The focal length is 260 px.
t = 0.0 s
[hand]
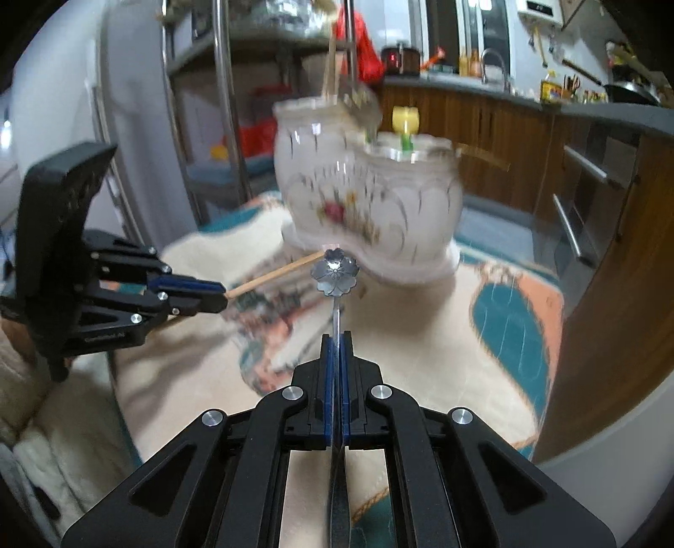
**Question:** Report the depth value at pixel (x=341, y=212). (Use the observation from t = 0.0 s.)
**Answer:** 0.208 m.

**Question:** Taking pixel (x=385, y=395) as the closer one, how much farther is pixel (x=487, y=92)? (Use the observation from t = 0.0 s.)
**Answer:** 0.886 m.

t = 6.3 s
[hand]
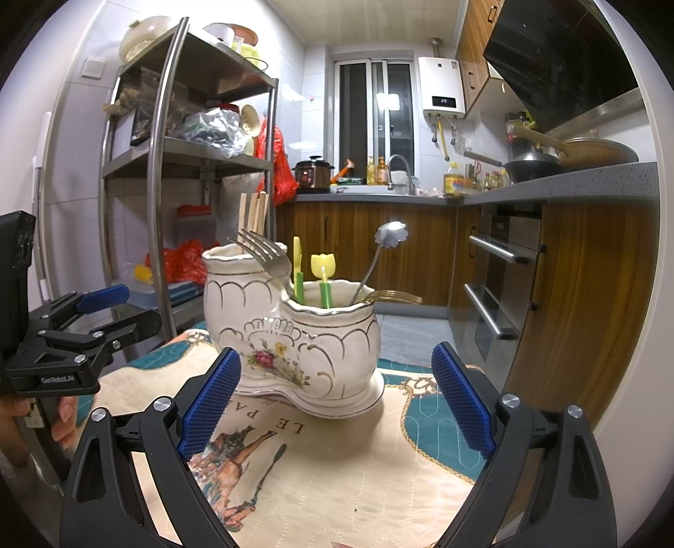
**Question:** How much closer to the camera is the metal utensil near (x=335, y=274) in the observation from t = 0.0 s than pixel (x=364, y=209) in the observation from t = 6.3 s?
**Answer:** 1.432 m.

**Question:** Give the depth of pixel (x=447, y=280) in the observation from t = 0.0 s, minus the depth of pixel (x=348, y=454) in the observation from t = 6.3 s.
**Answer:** 0.048 m.

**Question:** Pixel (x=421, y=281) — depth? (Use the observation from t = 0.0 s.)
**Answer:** 0.198 m.

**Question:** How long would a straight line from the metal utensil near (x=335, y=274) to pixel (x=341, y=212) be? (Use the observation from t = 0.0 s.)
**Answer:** 0.077 m.

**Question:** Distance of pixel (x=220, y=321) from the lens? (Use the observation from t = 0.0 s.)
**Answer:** 0.204 m.

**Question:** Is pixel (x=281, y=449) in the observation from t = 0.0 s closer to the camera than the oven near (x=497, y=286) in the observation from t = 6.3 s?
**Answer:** Yep.

